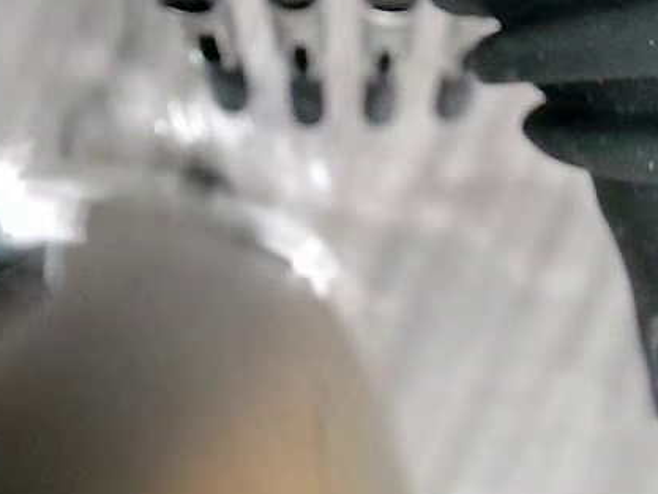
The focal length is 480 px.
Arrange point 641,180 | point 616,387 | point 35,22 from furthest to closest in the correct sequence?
1. point 616,387
2. point 35,22
3. point 641,180

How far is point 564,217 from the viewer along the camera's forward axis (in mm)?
624

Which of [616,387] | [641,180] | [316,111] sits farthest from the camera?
[616,387]

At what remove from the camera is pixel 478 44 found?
64 mm

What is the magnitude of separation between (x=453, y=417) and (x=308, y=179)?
0.35m

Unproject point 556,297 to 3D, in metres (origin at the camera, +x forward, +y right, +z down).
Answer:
(0.634, 0.293, 0.064)

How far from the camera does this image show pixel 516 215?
24.19 inches

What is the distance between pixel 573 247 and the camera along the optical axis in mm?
630

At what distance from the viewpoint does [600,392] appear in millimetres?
658

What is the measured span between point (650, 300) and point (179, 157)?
0.54 meters

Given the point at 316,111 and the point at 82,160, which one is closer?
the point at 316,111

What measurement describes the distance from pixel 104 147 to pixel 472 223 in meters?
0.45

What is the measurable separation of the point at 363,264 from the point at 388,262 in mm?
32

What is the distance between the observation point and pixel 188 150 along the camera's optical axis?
1.817 ft

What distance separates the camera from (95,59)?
1.748 feet

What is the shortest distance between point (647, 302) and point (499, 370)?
60.6 cm

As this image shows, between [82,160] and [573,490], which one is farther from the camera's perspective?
[573,490]

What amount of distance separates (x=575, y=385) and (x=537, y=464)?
11.4 cm

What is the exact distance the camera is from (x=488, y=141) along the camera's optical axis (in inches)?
23.60

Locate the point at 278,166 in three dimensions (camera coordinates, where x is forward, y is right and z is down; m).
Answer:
(0.568, -0.061, -0.097)

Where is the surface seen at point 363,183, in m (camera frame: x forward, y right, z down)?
(0.583, 0.042, -0.078)

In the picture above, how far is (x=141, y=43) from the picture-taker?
0.54m

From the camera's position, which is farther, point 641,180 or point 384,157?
point 384,157
